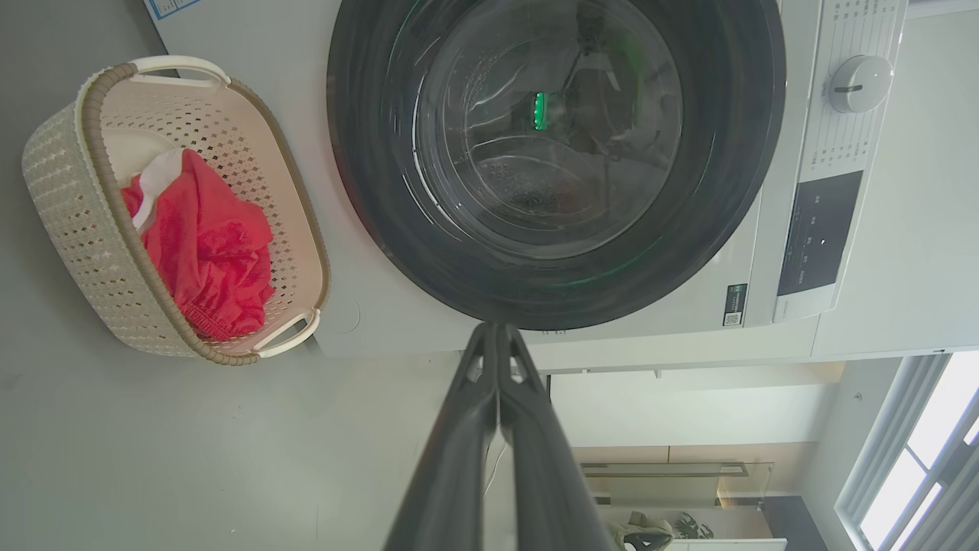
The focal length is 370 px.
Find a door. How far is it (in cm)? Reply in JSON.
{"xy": [558, 154], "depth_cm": 42.1}
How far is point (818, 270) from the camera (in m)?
0.411
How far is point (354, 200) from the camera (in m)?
0.423
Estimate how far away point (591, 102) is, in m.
0.393
